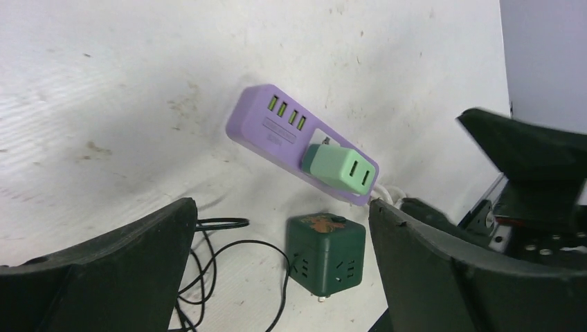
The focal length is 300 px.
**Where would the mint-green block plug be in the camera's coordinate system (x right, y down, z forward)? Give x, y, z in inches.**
(1.3, -0.2, 8.8)

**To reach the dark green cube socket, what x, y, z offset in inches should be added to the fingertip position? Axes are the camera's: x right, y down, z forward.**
(1.3, 2.0, 4.0)

